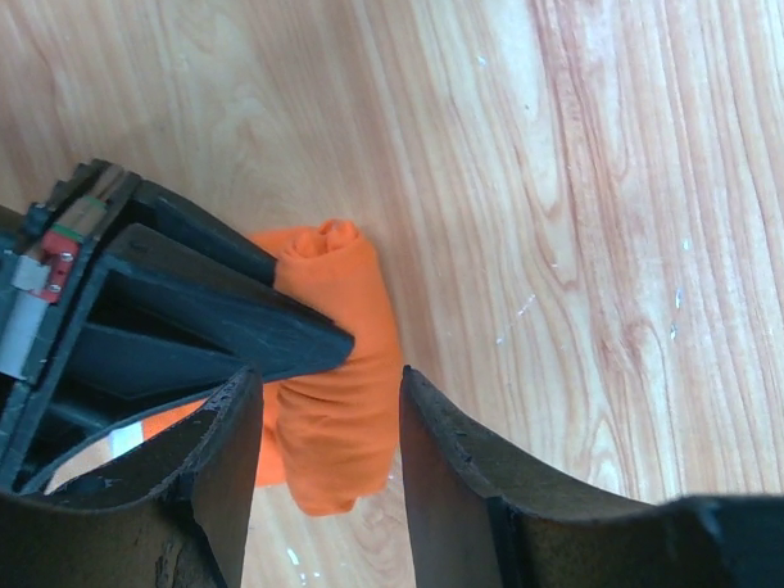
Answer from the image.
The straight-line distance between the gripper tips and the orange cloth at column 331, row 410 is 4 cm.
